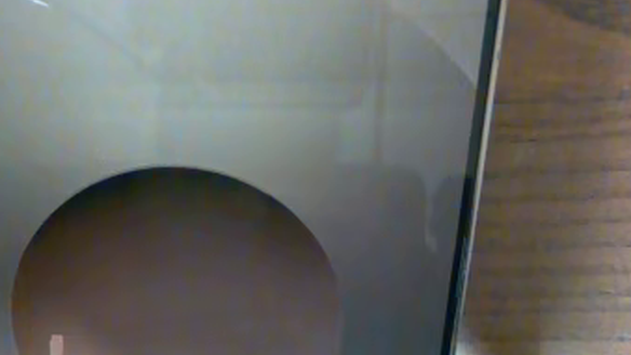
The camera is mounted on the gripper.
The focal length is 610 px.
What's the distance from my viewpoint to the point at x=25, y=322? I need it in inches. 3.2in
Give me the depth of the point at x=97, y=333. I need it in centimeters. 8.5cm
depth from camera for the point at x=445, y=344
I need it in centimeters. 9.5cm
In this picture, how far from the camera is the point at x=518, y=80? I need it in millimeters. 89mm
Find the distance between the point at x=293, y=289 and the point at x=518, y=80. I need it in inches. 1.7in
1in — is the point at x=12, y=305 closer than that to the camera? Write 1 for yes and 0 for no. 0
